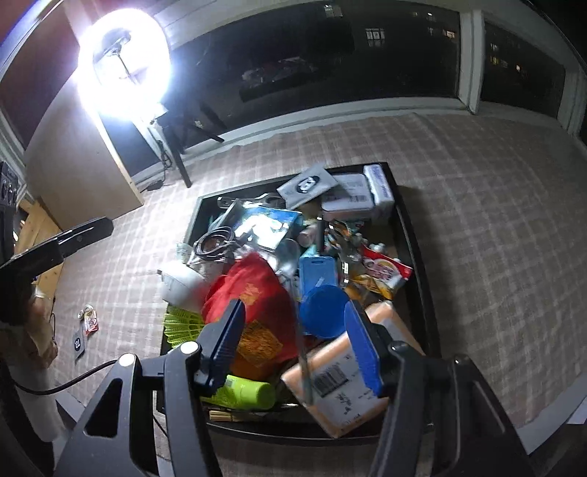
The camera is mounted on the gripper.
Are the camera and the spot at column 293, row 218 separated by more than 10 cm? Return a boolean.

true

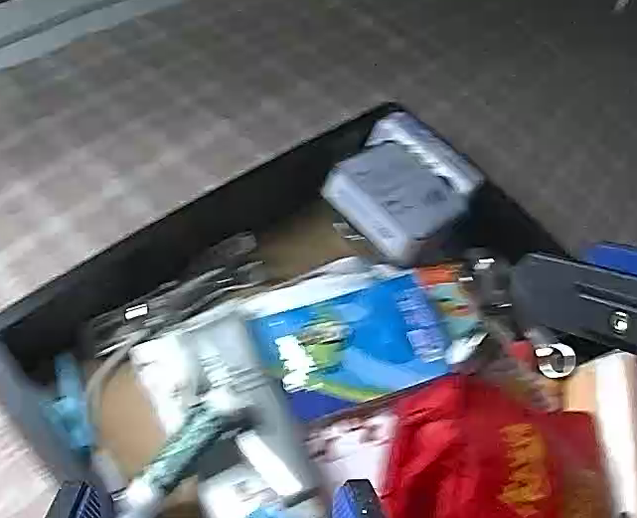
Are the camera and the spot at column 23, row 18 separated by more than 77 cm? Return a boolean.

false

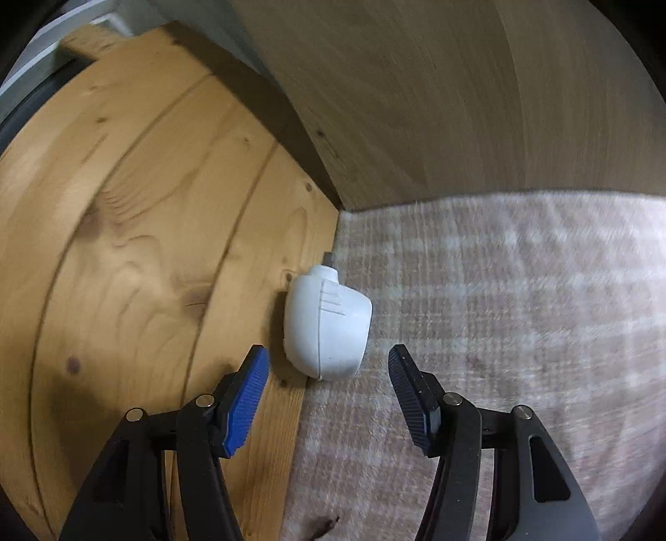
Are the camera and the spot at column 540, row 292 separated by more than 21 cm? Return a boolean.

false

